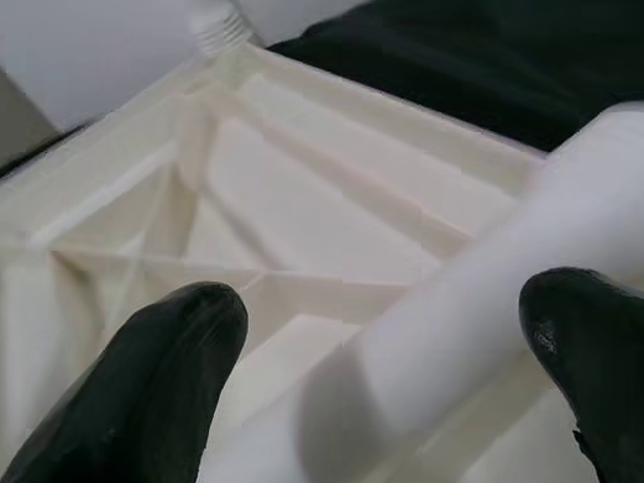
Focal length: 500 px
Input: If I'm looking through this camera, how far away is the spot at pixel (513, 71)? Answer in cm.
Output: It's 32.4 centimetres away.
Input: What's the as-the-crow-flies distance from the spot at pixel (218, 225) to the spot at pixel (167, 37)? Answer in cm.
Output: Just about 23.9 centimetres.
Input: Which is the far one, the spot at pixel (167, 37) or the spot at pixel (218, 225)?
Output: The spot at pixel (167, 37) is the more distant one.
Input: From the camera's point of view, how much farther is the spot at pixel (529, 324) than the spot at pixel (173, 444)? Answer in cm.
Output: 2.9 centimetres, approximately.
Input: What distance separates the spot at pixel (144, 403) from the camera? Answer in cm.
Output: The spot at pixel (144, 403) sits about 6.2 centimetres away.
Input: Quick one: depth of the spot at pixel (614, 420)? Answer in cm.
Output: It's 7.1 centimetres away.
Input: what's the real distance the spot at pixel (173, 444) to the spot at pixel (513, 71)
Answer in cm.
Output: The distance is about 32.7 centimetres.
